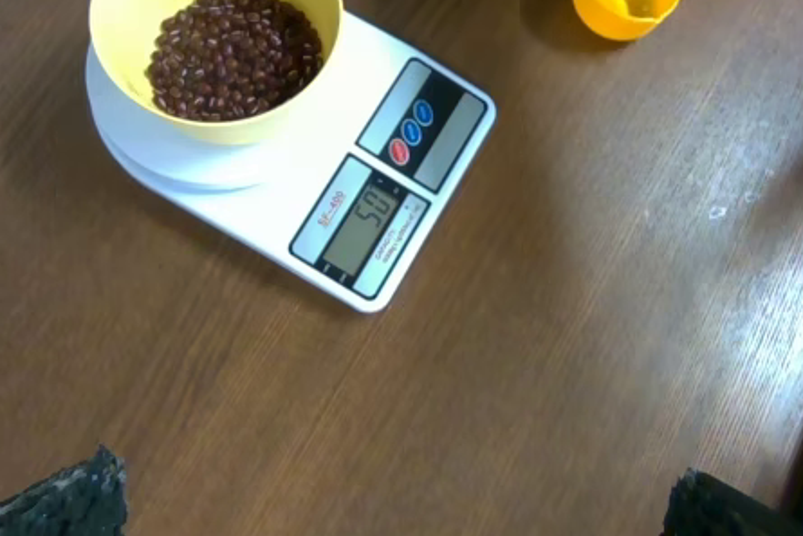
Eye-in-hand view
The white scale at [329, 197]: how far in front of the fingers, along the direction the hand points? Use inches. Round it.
10

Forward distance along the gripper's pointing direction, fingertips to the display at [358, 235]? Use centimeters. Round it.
24

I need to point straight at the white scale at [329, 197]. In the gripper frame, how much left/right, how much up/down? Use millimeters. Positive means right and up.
(-42, -25)

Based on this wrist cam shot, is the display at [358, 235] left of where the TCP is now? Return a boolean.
true

